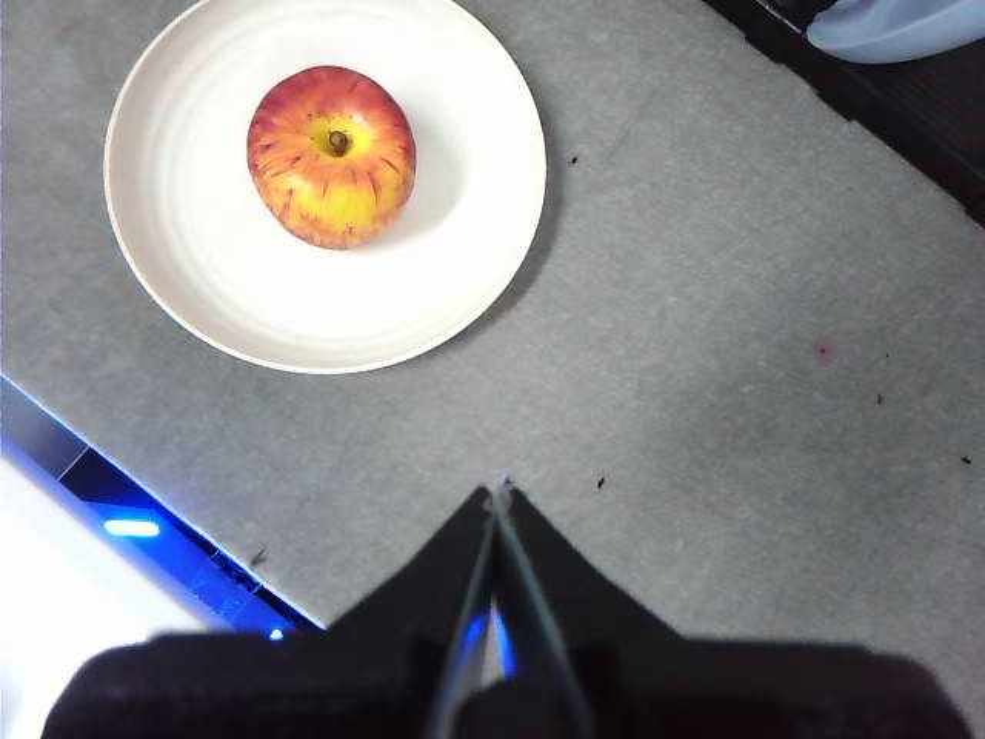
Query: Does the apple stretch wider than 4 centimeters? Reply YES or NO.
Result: YES.
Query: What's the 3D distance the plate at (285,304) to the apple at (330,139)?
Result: 8.4 centimeters.
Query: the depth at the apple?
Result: 28.8 centimeters.
